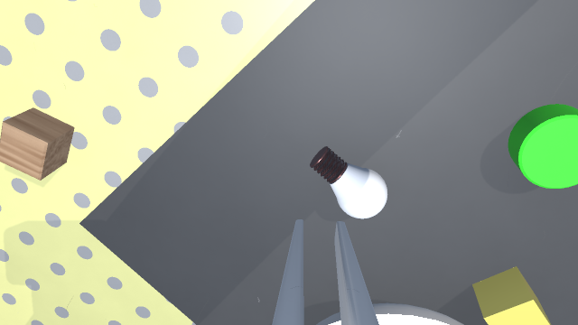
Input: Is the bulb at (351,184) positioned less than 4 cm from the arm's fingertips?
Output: no
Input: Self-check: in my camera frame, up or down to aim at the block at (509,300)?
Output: It's down.
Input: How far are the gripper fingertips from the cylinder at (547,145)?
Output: Roughly 15.2 cm.
